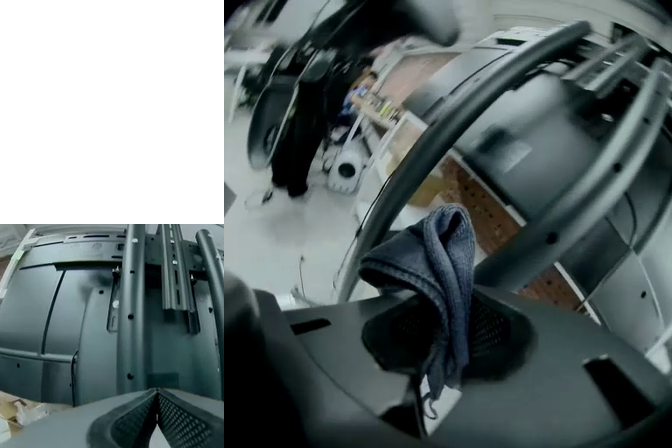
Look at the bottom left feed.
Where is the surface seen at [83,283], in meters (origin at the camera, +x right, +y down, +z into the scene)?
(-0.095, -0.162, 0.380)

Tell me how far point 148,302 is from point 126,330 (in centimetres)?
14.8

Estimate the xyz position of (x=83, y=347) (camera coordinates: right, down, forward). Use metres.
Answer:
(-0.066, 0.026, 0.297)

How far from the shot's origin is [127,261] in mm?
225

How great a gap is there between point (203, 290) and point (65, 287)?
1.412 ft

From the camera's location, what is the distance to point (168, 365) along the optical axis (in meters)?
0.25

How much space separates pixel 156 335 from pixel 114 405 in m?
0.22

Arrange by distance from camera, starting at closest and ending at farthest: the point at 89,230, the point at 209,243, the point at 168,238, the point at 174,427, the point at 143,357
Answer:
the point at 174,427
the point at 143,357
the point at 209,243
the point at 168,238
the point at 89,230

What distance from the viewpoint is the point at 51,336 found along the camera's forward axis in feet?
1.15

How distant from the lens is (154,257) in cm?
27.2

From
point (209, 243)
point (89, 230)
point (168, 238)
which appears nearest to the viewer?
point (209, 243)

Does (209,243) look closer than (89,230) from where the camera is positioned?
Yes

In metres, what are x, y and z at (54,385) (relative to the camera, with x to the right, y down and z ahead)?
(-0.145, 0.119, 0.300)

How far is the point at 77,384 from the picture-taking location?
28.1 centimetres

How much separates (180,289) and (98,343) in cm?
22.8

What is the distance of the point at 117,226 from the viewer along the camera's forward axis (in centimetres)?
142.4

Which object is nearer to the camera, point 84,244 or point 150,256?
point 150,256

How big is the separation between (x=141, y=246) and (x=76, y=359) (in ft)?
0.99

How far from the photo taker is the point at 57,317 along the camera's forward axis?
0.36 m

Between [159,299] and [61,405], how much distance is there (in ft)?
1.19

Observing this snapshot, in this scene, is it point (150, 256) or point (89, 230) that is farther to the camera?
point (89, 230)

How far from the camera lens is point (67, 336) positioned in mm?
341

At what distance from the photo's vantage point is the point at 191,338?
0.836 feet
